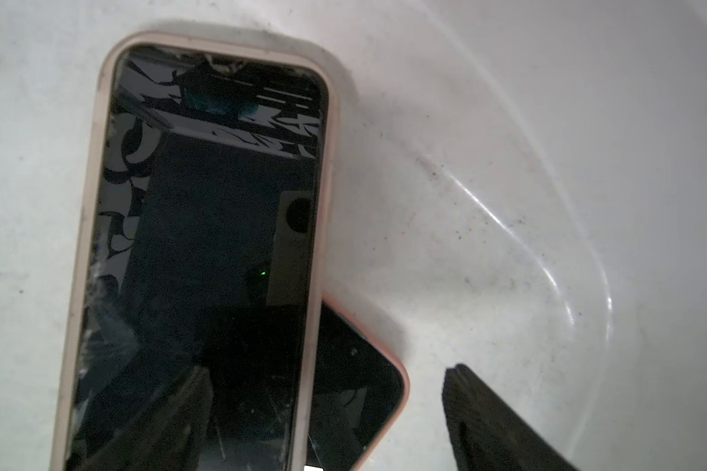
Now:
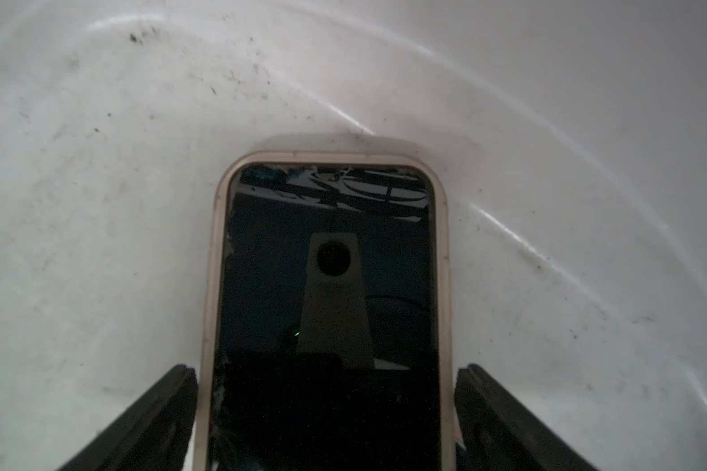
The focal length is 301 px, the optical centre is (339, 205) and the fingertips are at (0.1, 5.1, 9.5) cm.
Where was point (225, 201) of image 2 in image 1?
[110, 81]
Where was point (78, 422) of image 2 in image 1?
out of view
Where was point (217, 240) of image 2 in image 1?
[100, 119]
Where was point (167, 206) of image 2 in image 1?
[53, 88]
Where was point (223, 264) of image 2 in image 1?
[106, 143]
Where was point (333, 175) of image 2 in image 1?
[227, 72]
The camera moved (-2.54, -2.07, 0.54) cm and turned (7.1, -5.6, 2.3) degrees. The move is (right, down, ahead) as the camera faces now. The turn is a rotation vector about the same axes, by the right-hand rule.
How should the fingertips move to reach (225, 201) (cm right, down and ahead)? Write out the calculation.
Same point in image 1: (110, 81)
Lens distortion: small
With the camera's turn undone = (110, 81) rotated by (-7.1, 5.6, -2.3) degrees = (157, 137)
Parallax in x = 157 − 225 = -68 px
Pixels from centre = 157 − 339 = -182 px
Depth = (focal length × move right − pixels from centre × move ahead) ÷ parallax = (301 × (-2.54) − (-182) × 0.54) ÷ (-68) = (-764.54 − (-98.28)) ÷ (-68) = -666.26 ÷ (-68) = 9.8 cm
Right of the camera = (x − centre x) × depth ÷ focal length = (225 − 339) × 9.8 ÷ 301 = -3.7 cm
Down from the camera = (y − centre y) × depth ÷ focal length = (201 − 205) × 9.8 ÷ 301 = -0.1 cm
Offset = (right, down, depth) − fingertips = (-3.7, -0.1, 9.8) − (0.1, 5.1, 9.5) = (-3.8, -5.2, 0.3) cm
Between the fingers? no
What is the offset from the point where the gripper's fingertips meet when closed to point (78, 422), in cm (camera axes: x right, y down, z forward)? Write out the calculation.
Same point in image 1: out of view, so can't triangulate
Depth by eye ≈ 10.6 cm
Right of the camera ≈ -9.2 cm
Down from the camera ≈ 7.2 cm
Offset = (right, down, depth) − fingertips = (-9.2, 7.2, 10.6) − (0.1, 5.1, 9.5) = (-9.3, 2.1, 1.1) cm
Between the fingers? no
